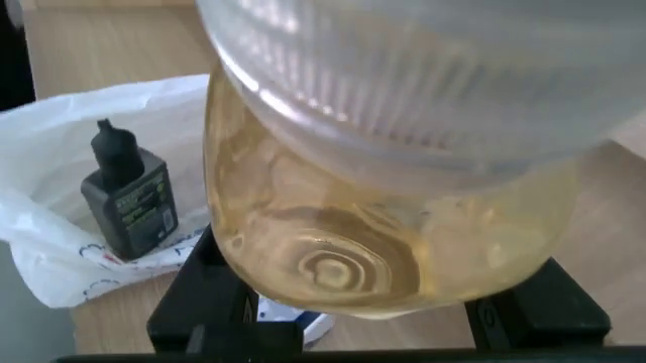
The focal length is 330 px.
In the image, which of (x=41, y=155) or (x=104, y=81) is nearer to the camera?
(x=41, y=155)

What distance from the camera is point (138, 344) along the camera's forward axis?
285 mm

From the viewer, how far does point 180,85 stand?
0.34 metres

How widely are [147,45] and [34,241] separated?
0.43 metres

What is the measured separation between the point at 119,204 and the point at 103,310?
103 mm

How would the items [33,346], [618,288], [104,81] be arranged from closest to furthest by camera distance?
[33,346] → [618,288] → [104,81]

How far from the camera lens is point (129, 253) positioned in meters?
0.32

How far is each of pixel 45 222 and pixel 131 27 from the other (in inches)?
20.06

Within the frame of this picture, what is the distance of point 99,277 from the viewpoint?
290mm

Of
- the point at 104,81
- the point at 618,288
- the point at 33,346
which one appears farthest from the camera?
the point at 104,81

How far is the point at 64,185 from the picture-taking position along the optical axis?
1.143 ft

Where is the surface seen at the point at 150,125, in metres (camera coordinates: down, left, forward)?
(-0.060, 0.188, 0.362)

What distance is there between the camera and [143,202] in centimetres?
30.4

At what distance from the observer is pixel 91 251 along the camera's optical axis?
0.26m

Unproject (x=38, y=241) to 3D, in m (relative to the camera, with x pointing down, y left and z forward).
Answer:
(0.051, 0.231, 0.267)

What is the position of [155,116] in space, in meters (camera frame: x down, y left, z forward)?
(-0.068, 0.179, 0.355)

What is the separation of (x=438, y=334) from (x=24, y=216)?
367 millimetres

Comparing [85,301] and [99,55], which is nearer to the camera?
[85,301]

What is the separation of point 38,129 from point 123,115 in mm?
69

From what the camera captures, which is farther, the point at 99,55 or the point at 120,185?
the point at 99,55

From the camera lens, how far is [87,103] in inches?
12.14

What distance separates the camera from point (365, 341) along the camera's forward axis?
0.31 meters

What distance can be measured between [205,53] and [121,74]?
6.03 inches
